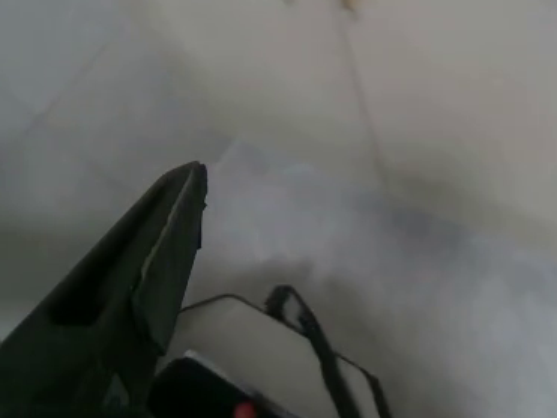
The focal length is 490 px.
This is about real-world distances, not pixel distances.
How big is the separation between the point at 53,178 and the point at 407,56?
618 mm

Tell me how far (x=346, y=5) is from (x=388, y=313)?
1.855ft

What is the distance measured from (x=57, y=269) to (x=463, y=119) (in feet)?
2.43

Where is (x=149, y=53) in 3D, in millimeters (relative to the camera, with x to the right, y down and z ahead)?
(-196, -242, 796)

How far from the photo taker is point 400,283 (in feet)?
2.75

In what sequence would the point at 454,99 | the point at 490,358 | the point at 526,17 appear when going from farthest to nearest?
the point at 490,358
the point at 454,99
the point at 526,17

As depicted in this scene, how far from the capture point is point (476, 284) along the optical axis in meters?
0.78

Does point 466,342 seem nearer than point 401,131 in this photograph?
No

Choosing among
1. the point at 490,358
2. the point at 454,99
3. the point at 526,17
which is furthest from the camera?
the point at 490,358

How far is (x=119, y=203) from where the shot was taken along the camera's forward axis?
37.22 inches

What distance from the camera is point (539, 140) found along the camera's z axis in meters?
0.40

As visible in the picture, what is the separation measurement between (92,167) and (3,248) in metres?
0.17

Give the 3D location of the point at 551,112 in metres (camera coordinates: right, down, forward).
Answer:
(0.220, -0.078, 0.363)

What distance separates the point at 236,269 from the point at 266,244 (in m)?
0.08

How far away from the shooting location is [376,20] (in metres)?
0.40

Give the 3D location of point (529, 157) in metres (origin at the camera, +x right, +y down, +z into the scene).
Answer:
(0.235, -0.048, 0.429)

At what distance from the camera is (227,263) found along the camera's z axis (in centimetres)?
101.2

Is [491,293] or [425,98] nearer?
[425,98]

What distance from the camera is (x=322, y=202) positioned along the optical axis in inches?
37.62

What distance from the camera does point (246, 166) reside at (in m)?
1.05

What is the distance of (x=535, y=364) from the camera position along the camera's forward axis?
698 millimetres

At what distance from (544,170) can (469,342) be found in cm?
40.9

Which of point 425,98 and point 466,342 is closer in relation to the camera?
point 425,98
